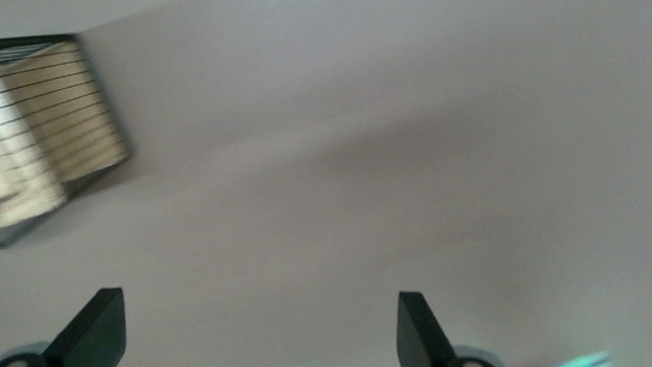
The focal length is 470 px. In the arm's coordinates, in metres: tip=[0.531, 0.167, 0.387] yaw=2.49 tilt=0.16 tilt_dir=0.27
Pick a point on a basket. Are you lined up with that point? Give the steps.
Basket: at (41, 134)
Going straight down, the gripper lands at: (316, 104)
Gap right in the picture ≈ -0.249 m
Gap up in the picture ≈ -0.004 m
Picture right, in the arm's axes = (cos(yaw), sin(yaw)) = (cos(2.49), sin(2.49)) = (-0.795, 0.606)
Picture up, in the arm's axes = (-sin(yaw), cos(yaw)) = (-0.606, -0.795)
Move = gap right × picture right + gap up × picture up = -0.249 × (-0.795, 0.606) + (-0.004) × (-0.606, -0.795) = (0.200, -0.148) m
Target = tip + move = (0.531, 0.167) + (0.200, -0.148) = (0.731, 0.019) m
Distance to move = √(0.200² + (-0.148)²) = 0.249 m
Lined up (within 0.02 m)? 0.249 ≥ 0.02, so no
